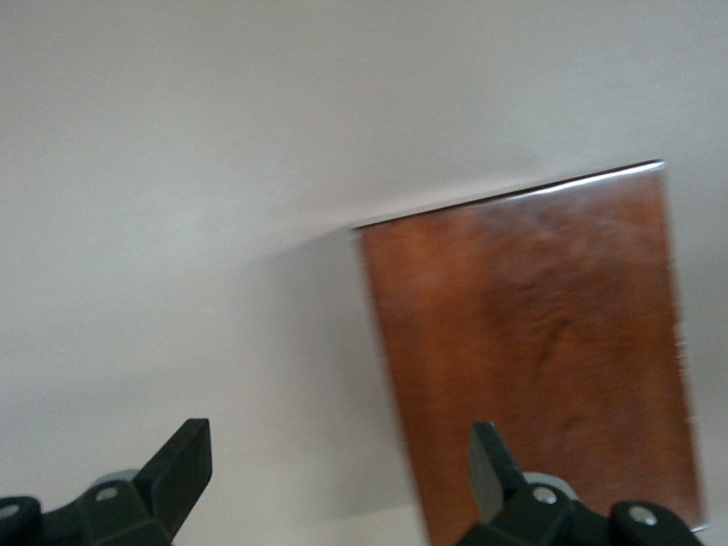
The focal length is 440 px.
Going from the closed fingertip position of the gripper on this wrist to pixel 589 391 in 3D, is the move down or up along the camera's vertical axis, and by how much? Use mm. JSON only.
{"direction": "down", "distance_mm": 38}

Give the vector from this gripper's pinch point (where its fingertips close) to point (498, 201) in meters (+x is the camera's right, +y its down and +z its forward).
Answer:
(0.118, -0.124, 0.196)

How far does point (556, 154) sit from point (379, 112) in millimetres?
234

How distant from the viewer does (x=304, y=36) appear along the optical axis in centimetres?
53.7

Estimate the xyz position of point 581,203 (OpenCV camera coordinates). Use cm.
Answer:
(17.6, -6.1, 36.0)

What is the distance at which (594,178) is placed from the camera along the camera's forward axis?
1.175 feet

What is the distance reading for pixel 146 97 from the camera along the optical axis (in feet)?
1.782

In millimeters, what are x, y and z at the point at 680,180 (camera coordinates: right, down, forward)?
(411, -128, 573)

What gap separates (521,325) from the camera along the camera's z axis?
37.4 centimetres

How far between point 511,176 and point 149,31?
1.584ft

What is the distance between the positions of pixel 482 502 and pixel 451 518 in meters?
0.310

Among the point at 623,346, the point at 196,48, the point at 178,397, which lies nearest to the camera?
the point at 623,346

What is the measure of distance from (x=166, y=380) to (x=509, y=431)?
17.64 inches

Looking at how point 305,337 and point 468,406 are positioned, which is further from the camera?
point 305,337

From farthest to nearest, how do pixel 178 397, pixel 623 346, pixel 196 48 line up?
pixel 178 397, pixel 196 48, pixel 623 346

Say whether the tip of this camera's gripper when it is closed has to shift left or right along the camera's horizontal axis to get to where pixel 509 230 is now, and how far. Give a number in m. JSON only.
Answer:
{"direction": "right", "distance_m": 0.127}

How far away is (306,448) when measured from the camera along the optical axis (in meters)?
0.613

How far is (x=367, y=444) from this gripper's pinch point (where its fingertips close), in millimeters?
481

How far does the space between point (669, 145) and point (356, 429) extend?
0.559 m

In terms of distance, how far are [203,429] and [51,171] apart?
566 mm

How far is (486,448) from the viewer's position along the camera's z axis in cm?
13.1

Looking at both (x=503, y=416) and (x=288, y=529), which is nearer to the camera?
(x=503, y=416)

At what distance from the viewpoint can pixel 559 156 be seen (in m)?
0.563

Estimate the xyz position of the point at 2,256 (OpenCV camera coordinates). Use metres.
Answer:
(-0.473, -0.028, 0.567)

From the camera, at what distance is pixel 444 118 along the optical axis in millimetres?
554

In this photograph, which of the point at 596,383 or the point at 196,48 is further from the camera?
the point at 196,48

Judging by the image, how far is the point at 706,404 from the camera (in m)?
0.620
